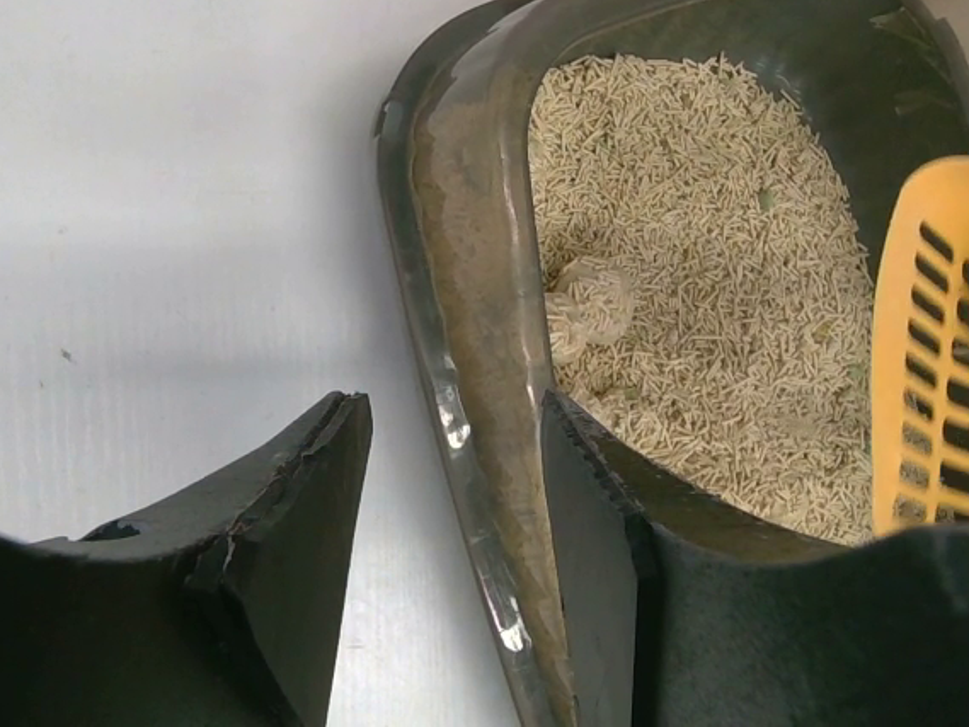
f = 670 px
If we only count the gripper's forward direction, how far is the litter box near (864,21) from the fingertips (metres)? Approximately 0.204 m.
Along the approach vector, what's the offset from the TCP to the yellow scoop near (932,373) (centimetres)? 1.3 cm in the pointing direction.
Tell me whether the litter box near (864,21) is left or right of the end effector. right
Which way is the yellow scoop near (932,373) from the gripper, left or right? I'd say right.
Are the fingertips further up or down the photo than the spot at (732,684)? In the photo, the fingertips appear further up.
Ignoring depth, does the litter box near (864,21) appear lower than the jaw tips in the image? No.
